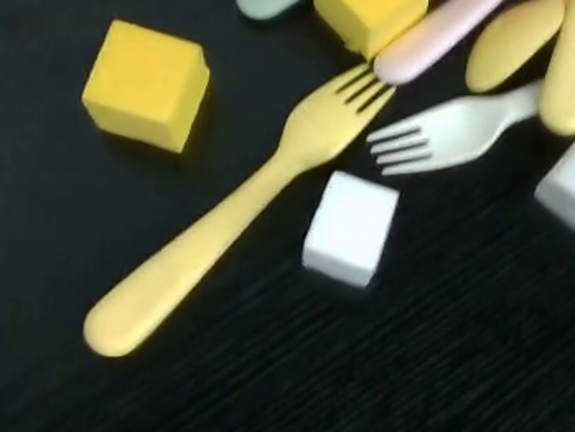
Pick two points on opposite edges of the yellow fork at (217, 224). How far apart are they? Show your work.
Real size ≈ 15.9 cm
Edge pixels: (90, 347), (373, 76)
Size in the image = √((373 − 90)² + (347 − 76)²) = 392 px
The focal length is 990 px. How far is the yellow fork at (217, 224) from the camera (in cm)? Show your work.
Depth = focal length × real size ÷ size in the image = 990 × 15.9 ÷ 392 = 40.2 cm
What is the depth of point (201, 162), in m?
0.41
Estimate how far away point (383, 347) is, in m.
0.39
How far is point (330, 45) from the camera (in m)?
0.43
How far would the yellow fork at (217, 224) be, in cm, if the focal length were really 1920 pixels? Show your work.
Depth = focal length × real size ÷ size in the image = 1920 × 15.9 ÷ 392 = 77.9 cm
